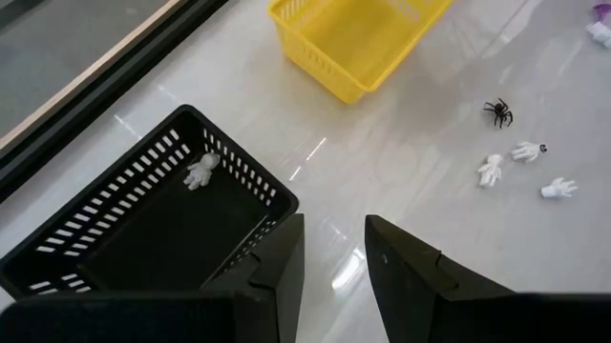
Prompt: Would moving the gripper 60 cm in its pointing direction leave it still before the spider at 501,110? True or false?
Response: False.

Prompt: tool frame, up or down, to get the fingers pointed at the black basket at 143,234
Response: down

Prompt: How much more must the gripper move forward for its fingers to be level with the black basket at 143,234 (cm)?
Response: 11.6

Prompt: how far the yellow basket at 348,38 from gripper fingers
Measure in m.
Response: 0.268

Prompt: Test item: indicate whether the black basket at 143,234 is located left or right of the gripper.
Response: left

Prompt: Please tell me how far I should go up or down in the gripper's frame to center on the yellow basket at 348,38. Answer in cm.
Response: up 8.0

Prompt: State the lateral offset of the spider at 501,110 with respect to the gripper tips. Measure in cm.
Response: right 19.4

